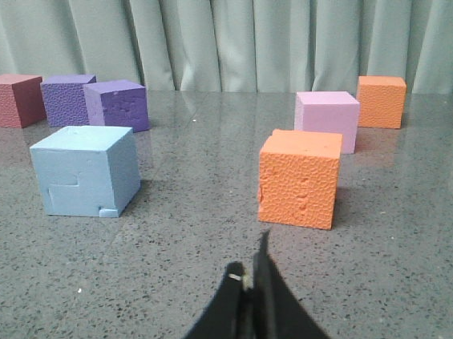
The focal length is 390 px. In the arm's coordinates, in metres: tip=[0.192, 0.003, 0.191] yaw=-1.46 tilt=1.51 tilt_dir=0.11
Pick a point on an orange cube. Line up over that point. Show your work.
Orange cube: at (300, 179)
Spot straight below the gripper: below the picture
Offset right in the picture ≈ 0.037 m
Offset up in the picture ≈ 0.178 m
Picture right, in the arm's axes = (cos(yaw), sin(yaw)) = (cos(-1.46), sin(-1.46)) = (0.111, -0.994)
Picture up, in the arm's axes = (-sin(yaw), cos(yaw)) = (0.994, 0.111)
Move = offset right × picture right + offset up × picture up = 0.037 × (0.111, -0.994) + 0.178 × (0.994, 0.111) = (0.181, -0.017) m
Target = tip + move = (0.192, 0.003) + (0.181, -0.017) = (0.373, -0.014) m
Distance to move = √(0.181² + (-0.017)²) = 0.182 m
Lined up to begin with (within 0.02 m)? 0.182 ≥ 0.02, so no
